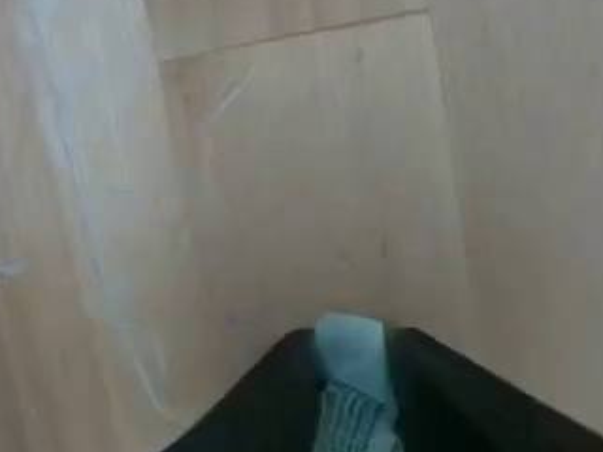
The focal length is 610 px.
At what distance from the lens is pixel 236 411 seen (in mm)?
73

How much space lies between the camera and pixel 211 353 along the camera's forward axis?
96mm

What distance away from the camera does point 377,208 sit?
0.094 metres

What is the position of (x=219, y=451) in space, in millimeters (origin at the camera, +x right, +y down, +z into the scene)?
(-9, 24, 63)

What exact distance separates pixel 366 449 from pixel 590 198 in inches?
2.04

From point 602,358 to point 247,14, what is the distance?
0.078m

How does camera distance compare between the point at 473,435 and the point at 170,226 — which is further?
the point at 170,226

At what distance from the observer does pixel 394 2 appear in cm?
9.0

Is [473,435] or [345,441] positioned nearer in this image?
[473,435]

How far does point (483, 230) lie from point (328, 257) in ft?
0.080

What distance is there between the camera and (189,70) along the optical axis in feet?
0.293

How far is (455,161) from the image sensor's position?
0.307 feet

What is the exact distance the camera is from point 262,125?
0.091m

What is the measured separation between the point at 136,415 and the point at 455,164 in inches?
2.51

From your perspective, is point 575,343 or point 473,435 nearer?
point 473,435

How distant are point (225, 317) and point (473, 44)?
56 millimetres

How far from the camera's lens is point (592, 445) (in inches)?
2.54

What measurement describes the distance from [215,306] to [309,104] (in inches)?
1.34

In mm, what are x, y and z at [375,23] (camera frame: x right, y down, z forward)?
(11, -30, 90)

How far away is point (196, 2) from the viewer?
8.8 cm

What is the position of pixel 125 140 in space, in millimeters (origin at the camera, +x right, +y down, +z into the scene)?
(-26, -13, 90)
